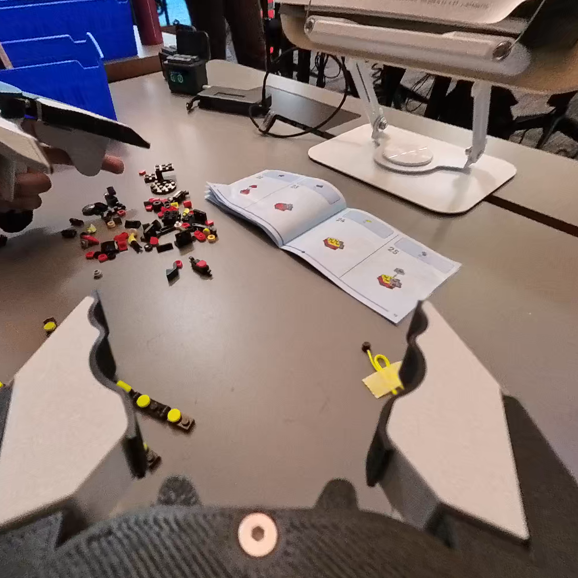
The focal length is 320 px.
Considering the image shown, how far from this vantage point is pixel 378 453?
0.240ft

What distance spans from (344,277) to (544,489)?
0.768 feet

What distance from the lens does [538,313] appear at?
0.27 m

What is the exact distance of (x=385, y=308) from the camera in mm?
268

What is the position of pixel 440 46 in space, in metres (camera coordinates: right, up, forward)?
(0.116, 0.188, 0.281)

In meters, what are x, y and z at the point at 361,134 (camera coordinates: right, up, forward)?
(0.104, 0.227, 0.513)

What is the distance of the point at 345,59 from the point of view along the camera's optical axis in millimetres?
388

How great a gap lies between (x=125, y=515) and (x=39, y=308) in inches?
11.06

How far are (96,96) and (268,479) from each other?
1.822ft

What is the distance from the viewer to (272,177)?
41.1 cm

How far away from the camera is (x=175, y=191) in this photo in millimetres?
397

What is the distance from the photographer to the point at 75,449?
0.06m

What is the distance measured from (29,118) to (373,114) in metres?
0.41

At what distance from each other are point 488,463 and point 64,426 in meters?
0.09

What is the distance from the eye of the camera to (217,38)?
1552 mm

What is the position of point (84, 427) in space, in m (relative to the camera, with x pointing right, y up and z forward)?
(-0.045, -0.031, 0.064)

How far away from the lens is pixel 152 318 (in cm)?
25.2
